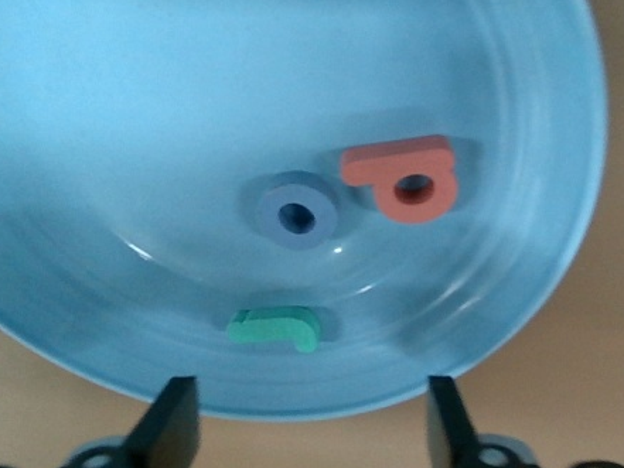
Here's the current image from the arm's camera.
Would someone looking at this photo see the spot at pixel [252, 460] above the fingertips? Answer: No
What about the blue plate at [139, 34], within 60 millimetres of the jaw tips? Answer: No
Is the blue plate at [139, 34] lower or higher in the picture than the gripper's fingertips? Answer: Higher
